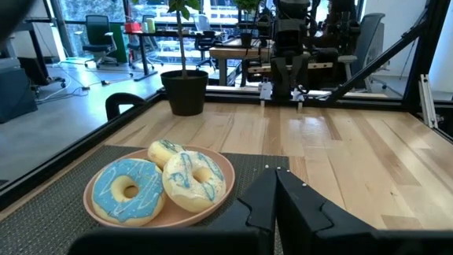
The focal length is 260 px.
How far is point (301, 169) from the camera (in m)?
0.427
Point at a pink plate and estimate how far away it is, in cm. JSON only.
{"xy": [175, 213], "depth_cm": 31.5}
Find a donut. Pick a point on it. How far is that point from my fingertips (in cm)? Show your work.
Where the fingertips would meet: pixel (277, 181), depth ~ 11.0 cm
Donut: pixel (128, 191), depth ~ 30.1 cm
Ahead = object depth - fingertip depth = 30.1 - 11.0 = 19.1 cm
Right of the fingertips ~ -15.9 cm
Down from the fingertips ~ 4.6 cm
Distance = sqrt(ahead**2 + right**2 + down**2) = sqrt(19.1**2 + (-15.9)**2 + 4.6**2) = 25.3 cm
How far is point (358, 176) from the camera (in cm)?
41.3
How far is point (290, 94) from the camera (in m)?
0.734
